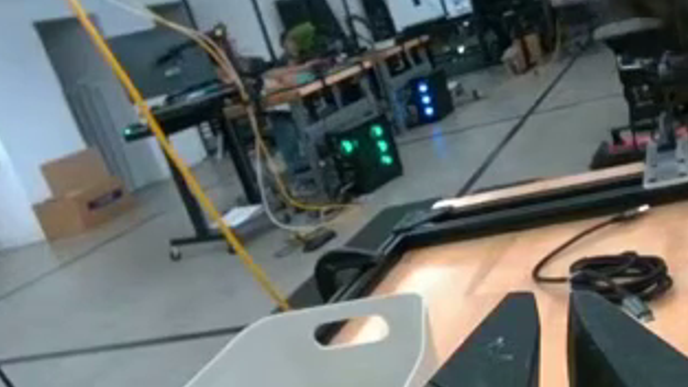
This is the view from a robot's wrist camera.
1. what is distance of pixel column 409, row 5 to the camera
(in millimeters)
5626 millimeters
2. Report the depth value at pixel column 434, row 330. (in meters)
0.604 meters
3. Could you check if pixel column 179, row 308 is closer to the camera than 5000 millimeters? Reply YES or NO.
YES
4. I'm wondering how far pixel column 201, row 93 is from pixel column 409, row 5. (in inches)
71.6 inches
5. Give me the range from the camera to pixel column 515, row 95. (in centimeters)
560.8 centimeters
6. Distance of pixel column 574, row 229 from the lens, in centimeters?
71.2 centimeters
